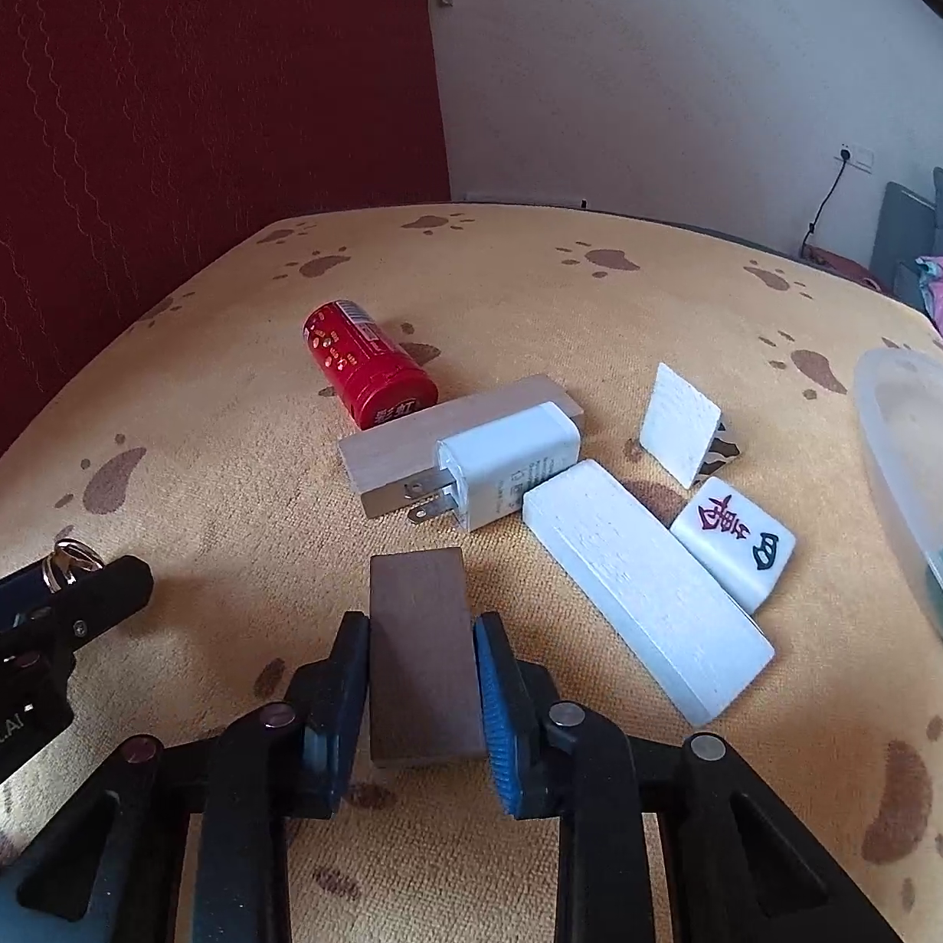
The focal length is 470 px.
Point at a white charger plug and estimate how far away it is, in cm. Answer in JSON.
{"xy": [489, 466], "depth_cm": 13.7}
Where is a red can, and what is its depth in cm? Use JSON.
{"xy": [378, 379], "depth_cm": 17.1}
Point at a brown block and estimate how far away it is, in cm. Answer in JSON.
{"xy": [424, 701], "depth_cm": 10.2}
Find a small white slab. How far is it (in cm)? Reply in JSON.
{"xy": [680, 421], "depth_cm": 14.4}
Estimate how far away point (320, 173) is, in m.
0.58
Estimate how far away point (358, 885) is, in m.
0.09
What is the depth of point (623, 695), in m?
0.12
